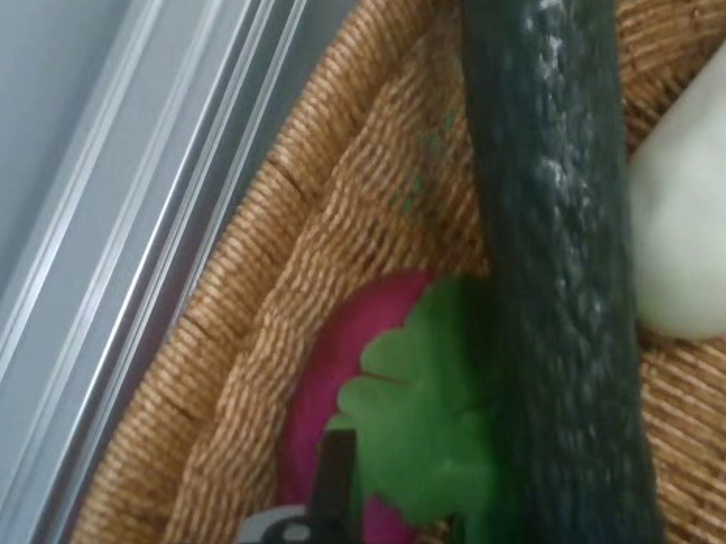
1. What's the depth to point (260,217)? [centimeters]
24.8
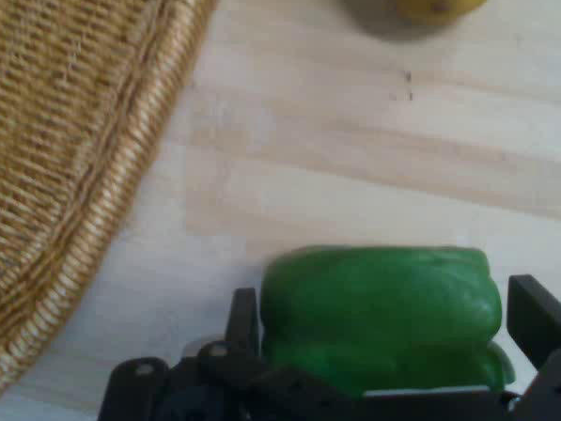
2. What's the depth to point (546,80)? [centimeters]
24.5
